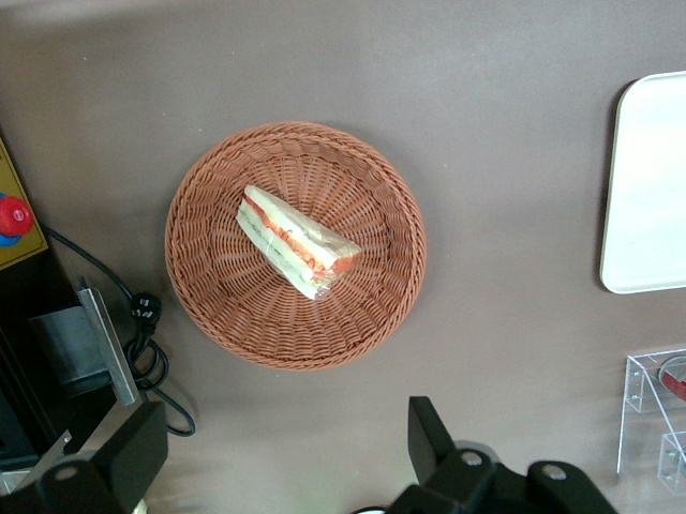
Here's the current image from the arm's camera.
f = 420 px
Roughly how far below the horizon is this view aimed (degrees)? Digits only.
72

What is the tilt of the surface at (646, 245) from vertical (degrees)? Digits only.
89

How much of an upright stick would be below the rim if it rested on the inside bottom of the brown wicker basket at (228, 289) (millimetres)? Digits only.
43

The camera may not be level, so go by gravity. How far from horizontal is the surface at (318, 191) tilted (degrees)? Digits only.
2

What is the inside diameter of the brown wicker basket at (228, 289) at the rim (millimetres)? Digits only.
274

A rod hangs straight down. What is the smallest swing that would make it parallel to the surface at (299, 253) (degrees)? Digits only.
53

